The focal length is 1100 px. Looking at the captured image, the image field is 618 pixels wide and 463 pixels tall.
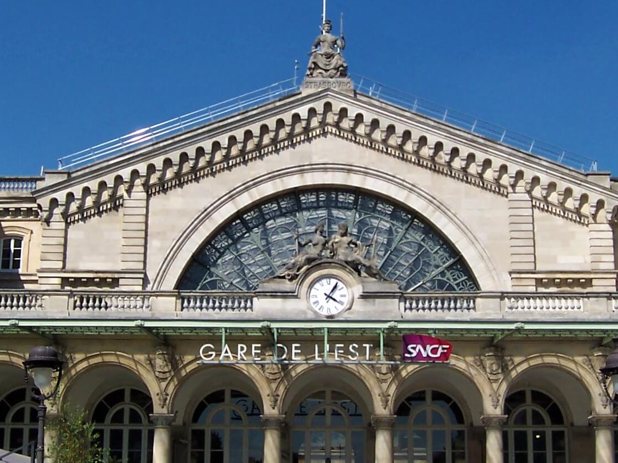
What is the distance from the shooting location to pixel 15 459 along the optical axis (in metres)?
22.2

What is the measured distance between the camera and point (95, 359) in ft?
117

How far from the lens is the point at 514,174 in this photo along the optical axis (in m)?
41.5

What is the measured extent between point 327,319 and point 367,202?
8531mm

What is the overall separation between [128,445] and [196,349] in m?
5.99

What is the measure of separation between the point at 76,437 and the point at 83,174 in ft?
38.0

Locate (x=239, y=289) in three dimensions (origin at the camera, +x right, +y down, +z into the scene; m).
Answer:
(-2.57, 2.14, 41.01)

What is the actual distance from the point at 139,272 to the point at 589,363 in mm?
16488

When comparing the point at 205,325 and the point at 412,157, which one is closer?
the point at 205,325

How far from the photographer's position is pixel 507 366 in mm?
35232

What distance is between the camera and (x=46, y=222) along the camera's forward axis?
41350mm

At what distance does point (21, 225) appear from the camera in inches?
1836

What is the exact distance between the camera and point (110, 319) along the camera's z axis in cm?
3522

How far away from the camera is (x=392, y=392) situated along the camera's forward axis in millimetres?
35197

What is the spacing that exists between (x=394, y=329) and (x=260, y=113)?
11.6 metres

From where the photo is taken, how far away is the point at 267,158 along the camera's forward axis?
4237cm

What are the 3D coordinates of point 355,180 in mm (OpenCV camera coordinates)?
(1776, -1956, 42176)

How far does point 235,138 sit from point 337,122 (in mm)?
3997

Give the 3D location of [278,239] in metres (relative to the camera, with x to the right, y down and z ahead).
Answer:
(-1.15, 0.29, 41.87)

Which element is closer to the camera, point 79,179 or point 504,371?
point 504,371
